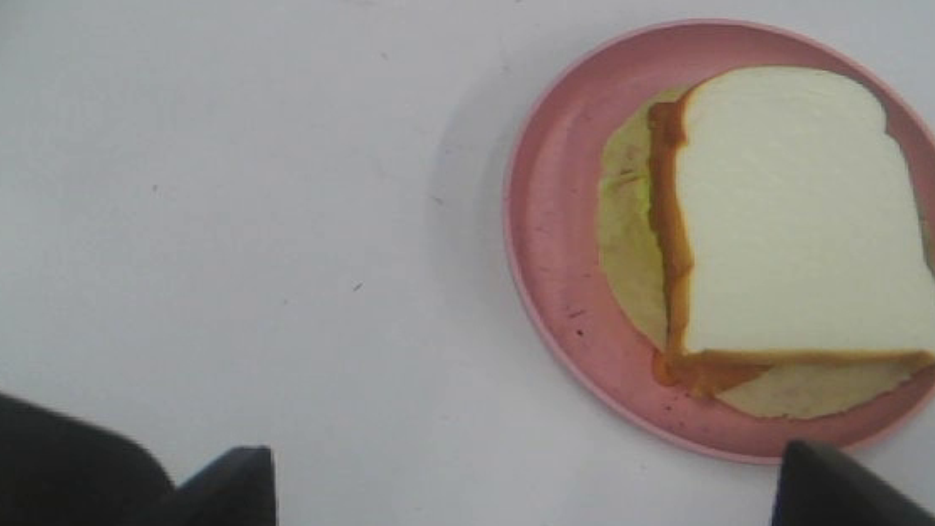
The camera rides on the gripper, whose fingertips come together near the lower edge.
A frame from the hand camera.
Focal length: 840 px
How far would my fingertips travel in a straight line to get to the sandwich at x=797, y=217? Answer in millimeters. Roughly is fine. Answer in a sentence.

Distance is 247 millimeters.

